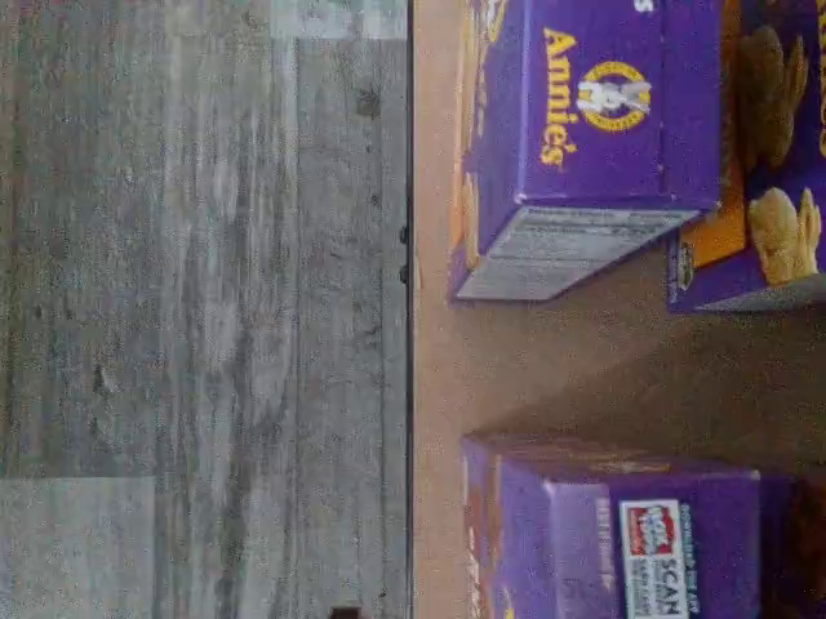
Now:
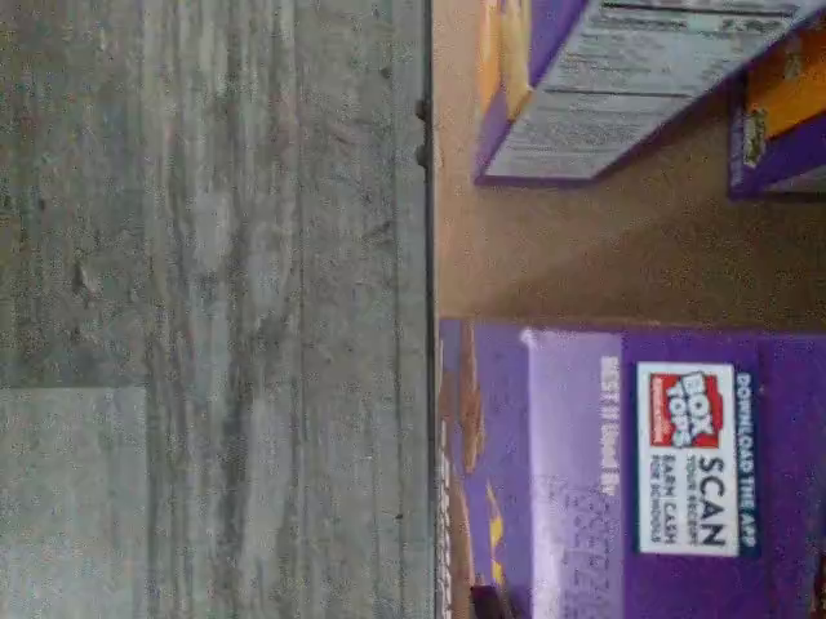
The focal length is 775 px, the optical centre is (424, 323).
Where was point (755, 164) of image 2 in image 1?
[686, 288]
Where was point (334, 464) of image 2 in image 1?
[324, 547]
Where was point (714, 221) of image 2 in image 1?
[653, 335]
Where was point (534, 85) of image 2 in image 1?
[483, 254]
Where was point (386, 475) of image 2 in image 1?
[371, 557]
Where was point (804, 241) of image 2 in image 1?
[732, 353]
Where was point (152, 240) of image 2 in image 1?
[166, 344]
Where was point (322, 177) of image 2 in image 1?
[317, 289]
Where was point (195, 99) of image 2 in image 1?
[208, 223]
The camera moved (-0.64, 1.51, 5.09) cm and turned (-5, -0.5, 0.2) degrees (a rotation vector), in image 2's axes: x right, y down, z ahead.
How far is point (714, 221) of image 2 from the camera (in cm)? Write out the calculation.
Same point in image 1: (653, 335)
Lens distortion: small
Corrected for the turn = (653, 335) rotated by (5, 0.5, -0.2) degrees = (661, 266)
Shift in x = 661 − 714 = -53 px
Pixels from centre = 661 − 424 = 237 px
Depth = (focal length × move right − pixels from centre × move ahead) ÷ shift = (775 × (-0.64) − 237 × 5.09) ÷ (-53) = (-496 − 1206.33) ÷ (-53) = -1702.33 ÷ (-53) = 32.1 cm
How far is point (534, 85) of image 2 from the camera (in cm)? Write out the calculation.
Same point in image 1: (483, 254)
Lens distortion: small
Corrected for the turn = (483, 254) rotated by (5, 0.5, -0.2) degrees = (490, 185)
Shift in y = 185 − 85 = 100 px
Pixels from centre = 185 − 323 = -138 px
Depth = (focal length × move down − pixels from centre × move ahead) ÷ shift = (775 × 1.51 − (-138) × 5.09) ÷ 100 = (1170.25 − (-702.42)) ÷ 100 = 1872.67 ÷ 100 = 18.7 cm
